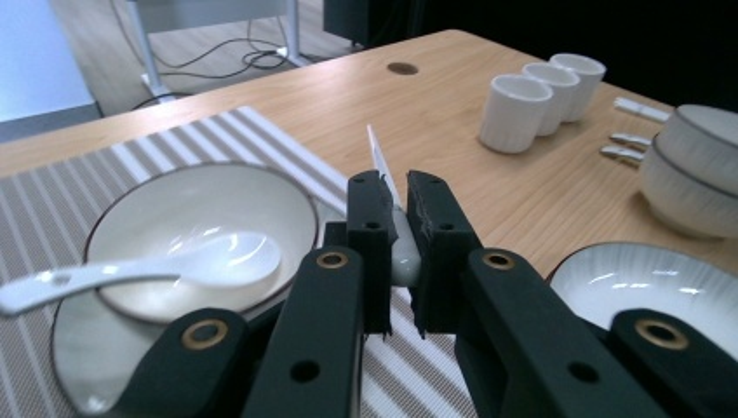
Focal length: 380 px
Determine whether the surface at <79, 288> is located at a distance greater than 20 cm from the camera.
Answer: No
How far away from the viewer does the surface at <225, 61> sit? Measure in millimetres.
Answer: 2033 mm
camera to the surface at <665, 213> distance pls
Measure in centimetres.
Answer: 33.0 cm
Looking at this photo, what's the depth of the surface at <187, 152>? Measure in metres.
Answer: 0.369 m
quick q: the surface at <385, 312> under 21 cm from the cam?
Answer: Yes
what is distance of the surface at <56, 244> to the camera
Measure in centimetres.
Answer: 27.2 cm
